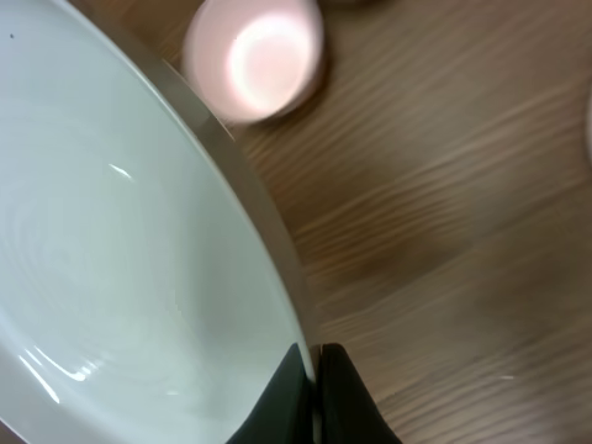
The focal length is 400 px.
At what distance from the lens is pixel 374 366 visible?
1.172ft

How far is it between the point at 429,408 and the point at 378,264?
0.132m

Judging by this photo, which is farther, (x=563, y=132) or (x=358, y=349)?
(x=358, y=349)

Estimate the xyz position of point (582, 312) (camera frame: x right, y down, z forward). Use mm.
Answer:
(217, 69, 292)

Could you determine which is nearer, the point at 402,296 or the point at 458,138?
the point at 458,138

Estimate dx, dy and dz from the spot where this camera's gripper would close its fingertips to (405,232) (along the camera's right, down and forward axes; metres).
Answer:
(0.090, -0.025, 0.244)

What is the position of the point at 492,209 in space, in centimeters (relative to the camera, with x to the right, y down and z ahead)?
(15.7, -1.0, 31.1)

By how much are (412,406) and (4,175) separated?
33.9 centimetres

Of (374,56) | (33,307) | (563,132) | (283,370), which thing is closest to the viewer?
(283,370)

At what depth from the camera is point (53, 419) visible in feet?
0.561

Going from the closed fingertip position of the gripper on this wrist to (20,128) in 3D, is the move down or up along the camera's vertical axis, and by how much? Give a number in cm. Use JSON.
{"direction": "up", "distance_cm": 6.4}

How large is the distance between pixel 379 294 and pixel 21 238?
10.70 inches

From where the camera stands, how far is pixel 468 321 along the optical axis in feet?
1.062

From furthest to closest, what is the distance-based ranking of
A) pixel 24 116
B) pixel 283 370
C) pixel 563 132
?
pixel 563 132 → pixel 24 116 → pixel 283 370

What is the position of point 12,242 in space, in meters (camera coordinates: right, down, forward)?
(-0.107, 0.008, 0.154)

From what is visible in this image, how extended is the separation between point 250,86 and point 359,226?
0.164 m

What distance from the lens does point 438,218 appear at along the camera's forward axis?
1.074ft

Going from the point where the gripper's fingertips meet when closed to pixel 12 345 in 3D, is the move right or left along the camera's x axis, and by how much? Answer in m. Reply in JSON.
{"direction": "left", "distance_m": 0.123}

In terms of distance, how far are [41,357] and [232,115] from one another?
24.7cm

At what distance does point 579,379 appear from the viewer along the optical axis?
295 mm

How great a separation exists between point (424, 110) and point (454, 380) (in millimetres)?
228

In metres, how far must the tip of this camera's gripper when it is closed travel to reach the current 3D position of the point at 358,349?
0.284

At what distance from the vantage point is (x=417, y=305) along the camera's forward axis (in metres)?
0.339

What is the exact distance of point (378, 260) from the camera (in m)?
0.349

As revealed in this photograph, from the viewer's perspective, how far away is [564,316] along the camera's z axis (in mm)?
297

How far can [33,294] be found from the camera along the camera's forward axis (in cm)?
16.1
